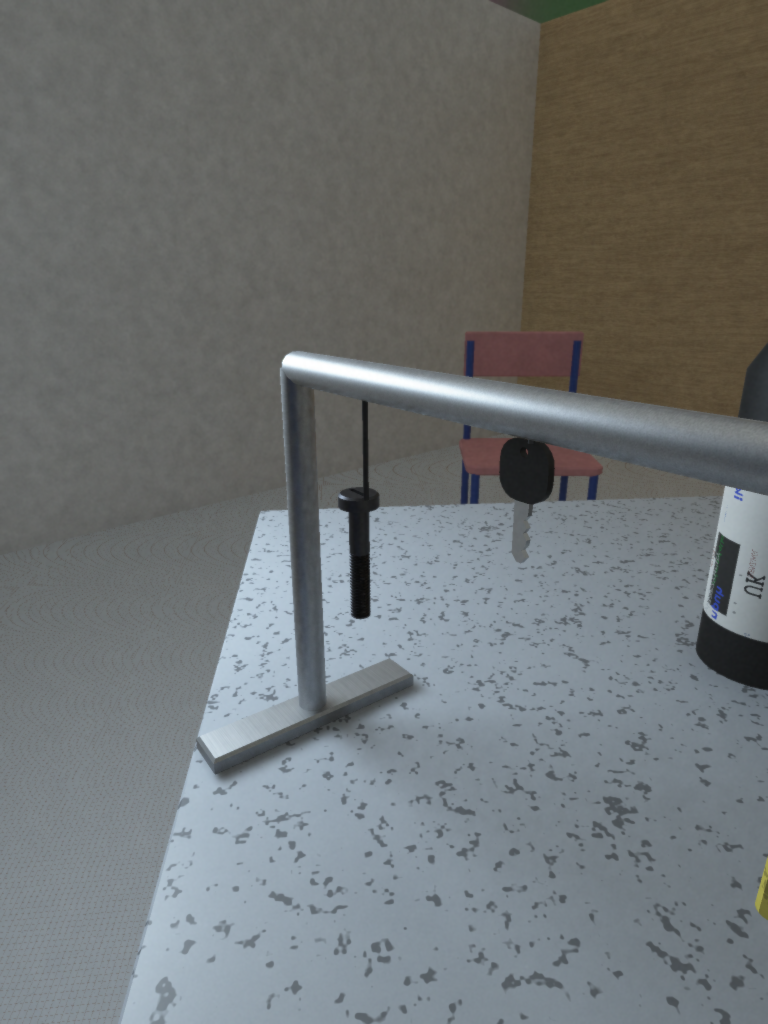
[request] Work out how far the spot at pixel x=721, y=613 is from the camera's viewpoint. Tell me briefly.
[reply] It's about 49.4 centimetres away.
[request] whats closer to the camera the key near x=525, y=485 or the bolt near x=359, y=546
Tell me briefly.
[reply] The key is closer to the camera.
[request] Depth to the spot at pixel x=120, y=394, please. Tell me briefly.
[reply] Roughly 270.3 centimetres from the viewpoint.
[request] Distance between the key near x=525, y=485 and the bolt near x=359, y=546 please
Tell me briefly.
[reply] Around 13.0 centimetres.
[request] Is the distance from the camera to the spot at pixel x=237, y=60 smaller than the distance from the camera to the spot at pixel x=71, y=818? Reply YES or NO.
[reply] NO
